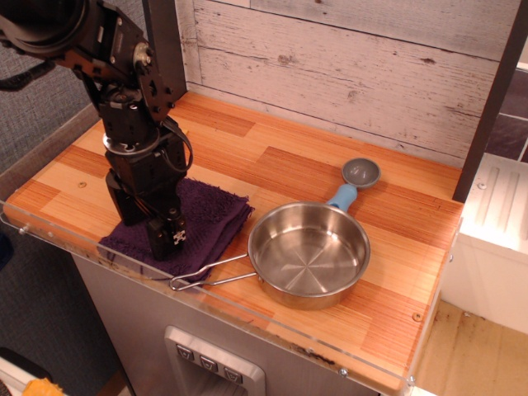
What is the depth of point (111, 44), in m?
0.29
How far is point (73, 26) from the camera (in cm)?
24.2
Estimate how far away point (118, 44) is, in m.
0.29
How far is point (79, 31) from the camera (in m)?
0.25
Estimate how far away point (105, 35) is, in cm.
28.8
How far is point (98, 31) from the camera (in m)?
0.28
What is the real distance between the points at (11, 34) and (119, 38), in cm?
5.6
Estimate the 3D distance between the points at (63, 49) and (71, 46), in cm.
1.0
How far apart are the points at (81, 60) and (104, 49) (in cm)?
1.5
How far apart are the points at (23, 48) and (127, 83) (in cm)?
6.0
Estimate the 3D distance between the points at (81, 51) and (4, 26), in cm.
3.9
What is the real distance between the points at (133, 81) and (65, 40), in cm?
7.2
